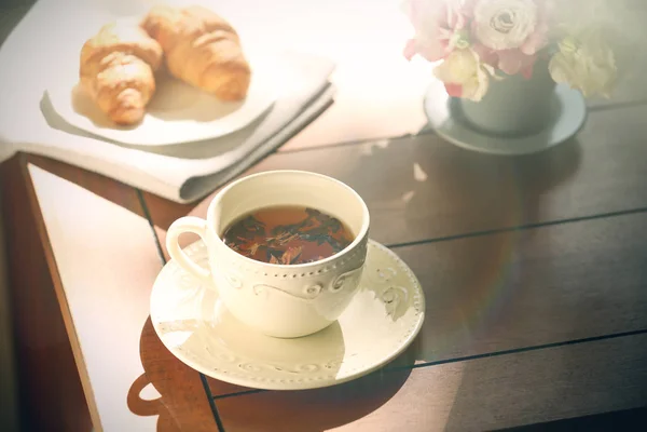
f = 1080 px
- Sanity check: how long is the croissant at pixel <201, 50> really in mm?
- 101 millimeters
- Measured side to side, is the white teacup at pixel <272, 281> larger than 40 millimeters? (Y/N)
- Y
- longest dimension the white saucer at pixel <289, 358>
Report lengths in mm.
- 159 millimeters
